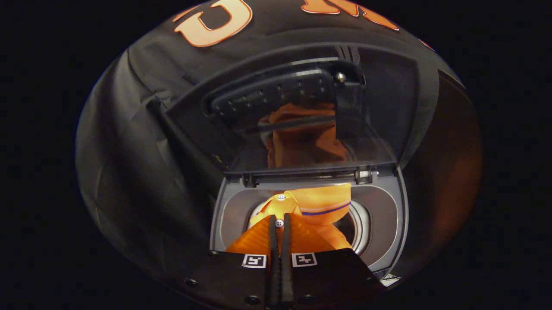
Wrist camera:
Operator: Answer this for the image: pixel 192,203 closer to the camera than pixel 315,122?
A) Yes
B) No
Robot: B
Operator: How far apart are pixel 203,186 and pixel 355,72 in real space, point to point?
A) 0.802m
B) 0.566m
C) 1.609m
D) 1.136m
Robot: A
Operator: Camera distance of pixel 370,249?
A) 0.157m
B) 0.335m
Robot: A
